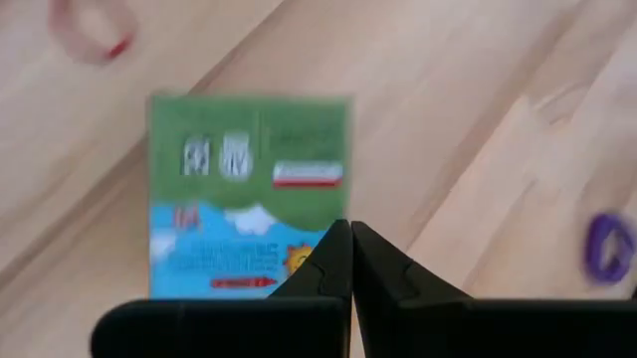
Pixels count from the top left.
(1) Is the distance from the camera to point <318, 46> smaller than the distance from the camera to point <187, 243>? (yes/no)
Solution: no
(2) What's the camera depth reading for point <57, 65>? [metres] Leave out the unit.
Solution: 0.125
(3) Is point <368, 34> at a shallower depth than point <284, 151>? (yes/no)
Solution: no
